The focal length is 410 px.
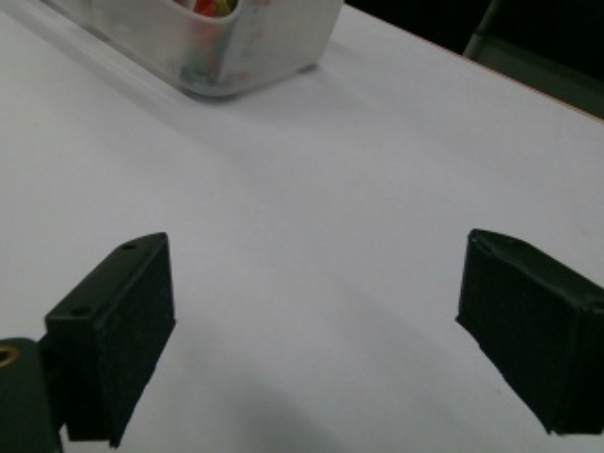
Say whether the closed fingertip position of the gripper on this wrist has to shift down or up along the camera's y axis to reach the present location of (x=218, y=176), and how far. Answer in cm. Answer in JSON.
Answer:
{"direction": "up", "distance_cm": 3.1}

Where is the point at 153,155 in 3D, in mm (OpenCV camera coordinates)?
(-74, -36, 202)

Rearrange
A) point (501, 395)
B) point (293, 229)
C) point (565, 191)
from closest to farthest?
point (501, 395)
point (293, 229)
point (565, 191)

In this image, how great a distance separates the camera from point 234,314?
0.491 feet

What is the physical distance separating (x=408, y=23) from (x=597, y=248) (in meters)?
1.59

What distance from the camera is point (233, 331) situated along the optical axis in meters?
0.14

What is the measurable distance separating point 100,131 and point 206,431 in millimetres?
158

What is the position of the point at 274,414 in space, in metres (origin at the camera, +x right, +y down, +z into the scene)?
(-0.009, 0.059, 0.128)

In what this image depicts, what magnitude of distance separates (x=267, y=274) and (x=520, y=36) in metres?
1.76

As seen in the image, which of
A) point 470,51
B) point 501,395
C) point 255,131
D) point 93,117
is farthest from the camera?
point 470,51

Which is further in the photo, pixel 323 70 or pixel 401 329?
pixel 323 70

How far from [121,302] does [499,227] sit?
21.0cm

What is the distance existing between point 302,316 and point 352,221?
63mm

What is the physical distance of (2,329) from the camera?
0.409 feet

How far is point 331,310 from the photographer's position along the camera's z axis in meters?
0.16

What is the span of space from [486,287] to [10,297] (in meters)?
0.14

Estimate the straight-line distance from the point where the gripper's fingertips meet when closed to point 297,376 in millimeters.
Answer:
52

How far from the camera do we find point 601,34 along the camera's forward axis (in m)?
1.42

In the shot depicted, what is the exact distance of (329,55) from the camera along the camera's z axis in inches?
13.49

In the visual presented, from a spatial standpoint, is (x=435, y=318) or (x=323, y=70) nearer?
(x=435, y=318)

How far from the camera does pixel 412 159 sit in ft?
0.84

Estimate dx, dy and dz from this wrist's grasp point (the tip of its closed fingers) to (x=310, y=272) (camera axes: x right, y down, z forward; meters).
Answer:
(0.000, 0.013, 0.060)

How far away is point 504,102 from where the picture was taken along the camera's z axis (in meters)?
0.35

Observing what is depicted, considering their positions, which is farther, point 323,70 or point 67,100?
point 323,70

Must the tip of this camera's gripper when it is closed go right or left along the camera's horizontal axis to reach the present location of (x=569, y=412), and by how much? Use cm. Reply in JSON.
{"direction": "right", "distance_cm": 4.2}

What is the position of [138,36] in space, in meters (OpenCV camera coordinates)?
(-0.099, -0.115, 0.242)

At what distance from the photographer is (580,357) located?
0.07 meters
